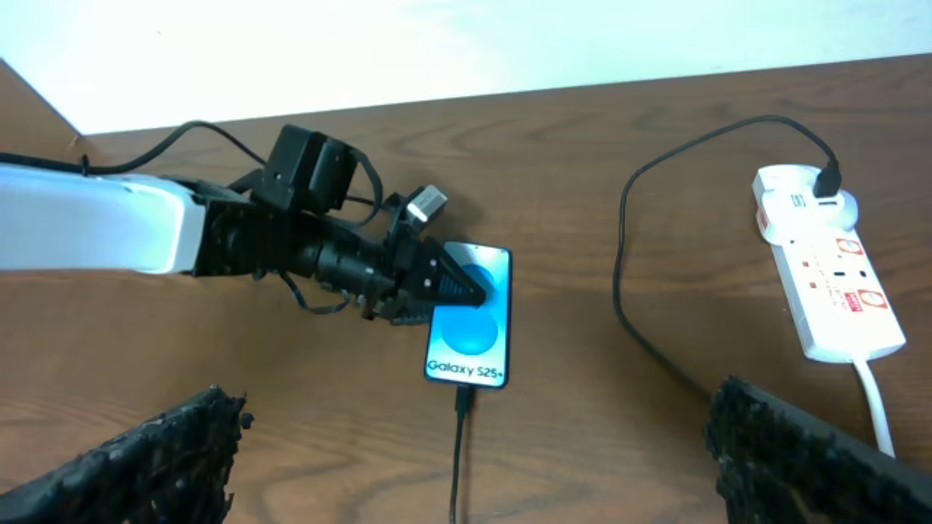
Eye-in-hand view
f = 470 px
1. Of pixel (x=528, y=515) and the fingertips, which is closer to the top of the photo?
the fingertips
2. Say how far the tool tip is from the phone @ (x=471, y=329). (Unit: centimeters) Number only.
36.2
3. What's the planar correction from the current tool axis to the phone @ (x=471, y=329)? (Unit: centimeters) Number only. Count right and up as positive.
[0.7, -17.9]
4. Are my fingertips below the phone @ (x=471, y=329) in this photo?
yes
